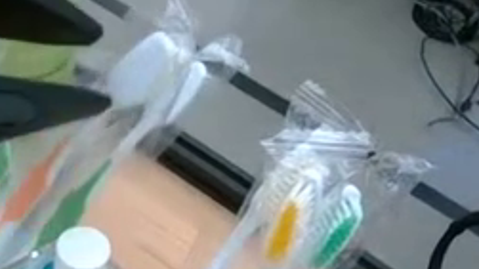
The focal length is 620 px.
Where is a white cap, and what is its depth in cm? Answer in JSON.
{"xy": [83, 247], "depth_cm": 25.3}
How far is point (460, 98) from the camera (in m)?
2.025
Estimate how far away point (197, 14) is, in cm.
206.9
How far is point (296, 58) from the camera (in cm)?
200.9
